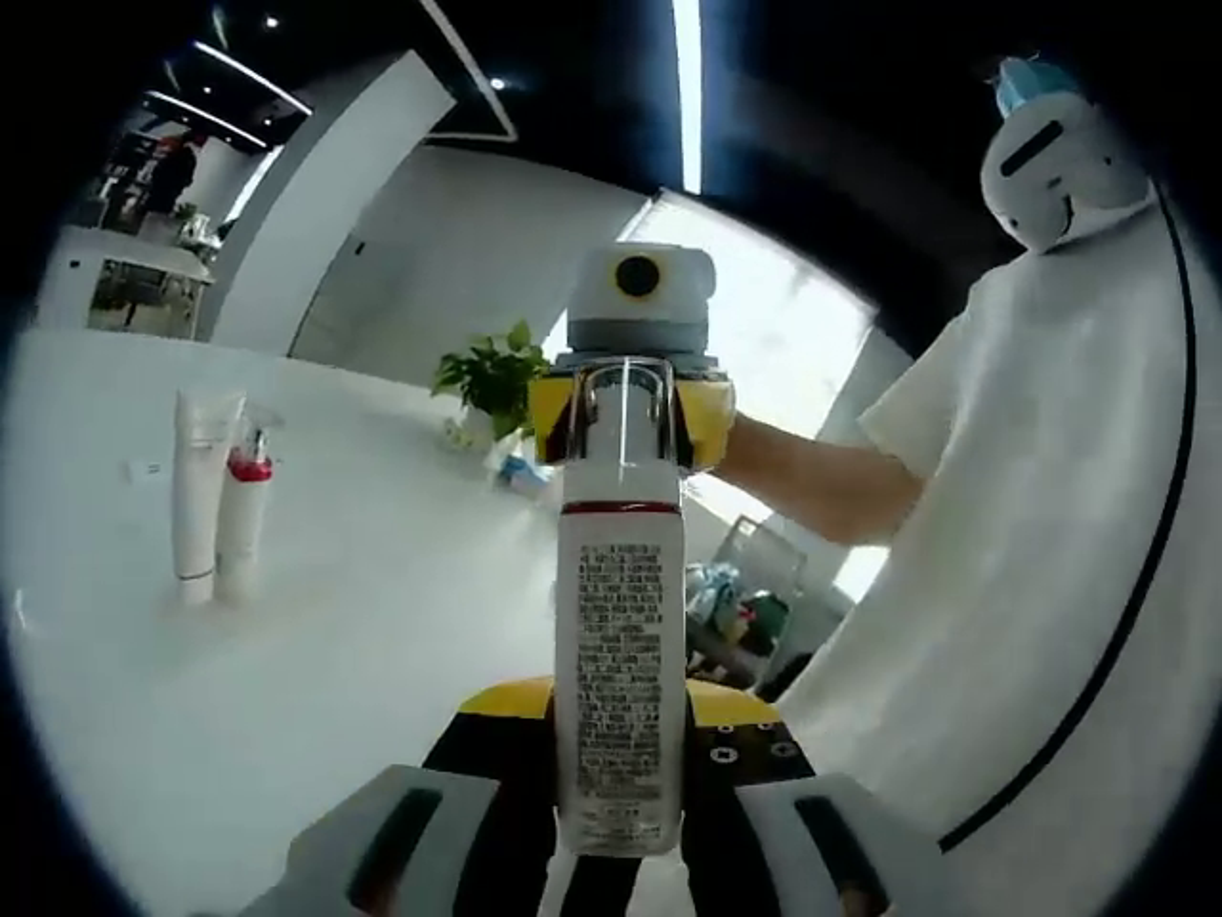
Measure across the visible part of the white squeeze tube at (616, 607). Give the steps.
Physical span ≈ 2.7 cm
Edge pixels: (558, 607), (682, 607)
Span in pixels = 682 - 558 = 124 px
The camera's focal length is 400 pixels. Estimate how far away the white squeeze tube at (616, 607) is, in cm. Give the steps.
Depth = focal length * physical span / span in pixels = 400 * 2.7 / 124 = 8.7 cm
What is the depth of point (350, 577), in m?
0.362
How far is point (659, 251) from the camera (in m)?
0.180
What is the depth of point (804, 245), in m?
2.219
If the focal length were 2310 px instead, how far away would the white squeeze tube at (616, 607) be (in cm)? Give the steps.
Depth = focal length * physical span / span in pixels = 2310 * 2.7 / 124 = 50.3 cm
